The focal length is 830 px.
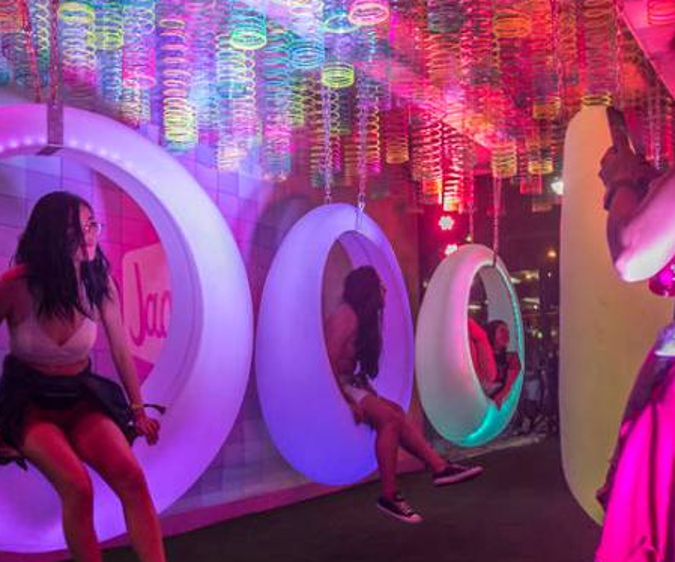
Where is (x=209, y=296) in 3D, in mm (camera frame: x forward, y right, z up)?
(4076, -583, -87)

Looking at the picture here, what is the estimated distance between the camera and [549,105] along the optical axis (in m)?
5.08

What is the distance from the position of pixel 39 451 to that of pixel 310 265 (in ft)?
8.71

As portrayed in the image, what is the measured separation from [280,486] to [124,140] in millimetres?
3303

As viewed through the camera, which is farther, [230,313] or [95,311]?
[230,313]

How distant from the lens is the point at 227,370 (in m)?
4.09

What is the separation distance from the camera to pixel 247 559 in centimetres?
416

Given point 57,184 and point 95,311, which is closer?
point 95,311

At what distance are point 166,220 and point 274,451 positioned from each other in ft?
8.58

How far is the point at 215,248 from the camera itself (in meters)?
4.12

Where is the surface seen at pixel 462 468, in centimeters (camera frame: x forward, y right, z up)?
(646, 100, -151)

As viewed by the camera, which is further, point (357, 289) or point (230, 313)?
point (357, 289)

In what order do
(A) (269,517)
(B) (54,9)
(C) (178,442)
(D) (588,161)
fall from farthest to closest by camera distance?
(A) (269,517) > (C) (178,442) > (B) (54,9) > (D) (588,161)

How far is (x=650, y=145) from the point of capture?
6.07 metres

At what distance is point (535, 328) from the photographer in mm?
17360

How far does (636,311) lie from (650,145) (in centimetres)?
462

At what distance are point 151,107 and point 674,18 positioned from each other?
9.71 feet

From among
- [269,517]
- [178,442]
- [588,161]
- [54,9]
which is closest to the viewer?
[588,161]

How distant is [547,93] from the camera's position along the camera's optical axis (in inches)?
200

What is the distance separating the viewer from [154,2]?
4151mm

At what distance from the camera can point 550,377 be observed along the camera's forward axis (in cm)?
1091

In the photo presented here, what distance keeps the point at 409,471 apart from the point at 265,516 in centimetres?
241

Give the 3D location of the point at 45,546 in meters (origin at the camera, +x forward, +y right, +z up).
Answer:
(3.27, -1.09, -1.02)
